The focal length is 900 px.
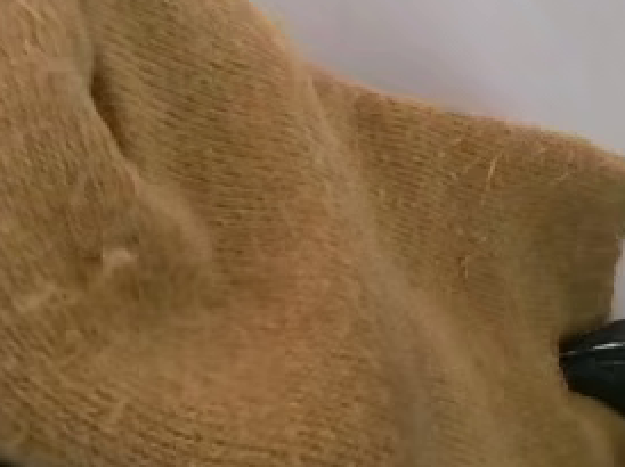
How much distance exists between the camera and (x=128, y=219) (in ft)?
0.233

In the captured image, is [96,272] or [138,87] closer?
[96,272]

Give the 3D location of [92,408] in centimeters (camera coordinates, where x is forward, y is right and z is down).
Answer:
(6.2, -1.5, 1.2)

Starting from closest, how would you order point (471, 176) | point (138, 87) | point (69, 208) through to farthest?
point (69, 208)
point (138, 87)
point (471, 176)

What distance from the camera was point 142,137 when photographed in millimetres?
88

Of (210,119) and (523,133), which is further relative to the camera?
(523,133)

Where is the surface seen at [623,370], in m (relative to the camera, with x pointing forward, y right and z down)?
(0.184, 0.063, 0.028)

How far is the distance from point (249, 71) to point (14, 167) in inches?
1.49

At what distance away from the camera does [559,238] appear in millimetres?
172

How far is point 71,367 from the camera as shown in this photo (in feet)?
0.204

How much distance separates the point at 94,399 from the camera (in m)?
0.062

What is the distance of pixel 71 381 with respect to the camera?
0.062m

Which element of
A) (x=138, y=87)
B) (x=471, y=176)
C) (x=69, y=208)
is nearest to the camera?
(x=69, y=208)

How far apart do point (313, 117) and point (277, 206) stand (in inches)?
0.52

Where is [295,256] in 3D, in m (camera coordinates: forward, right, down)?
(0.088, -0.002, 0.002)

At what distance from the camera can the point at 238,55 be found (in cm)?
9.6

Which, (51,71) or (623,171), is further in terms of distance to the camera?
(623,171)

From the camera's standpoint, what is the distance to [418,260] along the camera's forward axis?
0.145 meters

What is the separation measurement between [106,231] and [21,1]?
1.9 centimetres

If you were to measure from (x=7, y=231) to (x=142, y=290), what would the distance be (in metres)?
0.013

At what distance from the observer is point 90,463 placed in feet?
0.203
